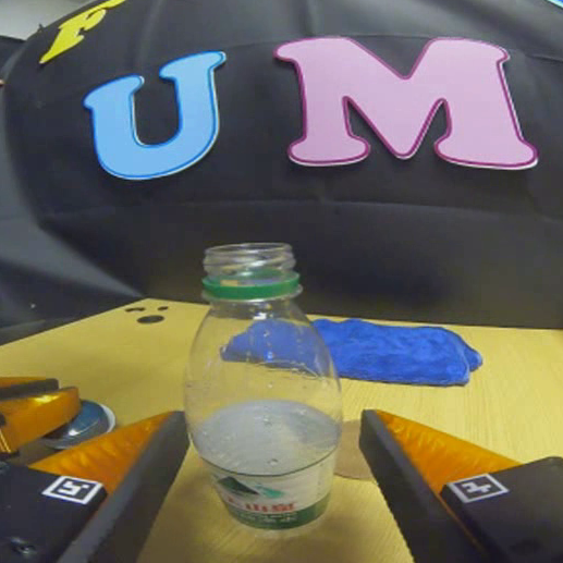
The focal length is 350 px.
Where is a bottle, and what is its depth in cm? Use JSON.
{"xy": [259, 372], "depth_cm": 13.5}
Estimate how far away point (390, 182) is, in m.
0.50
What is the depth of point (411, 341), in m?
0.48
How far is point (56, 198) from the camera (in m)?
0.78
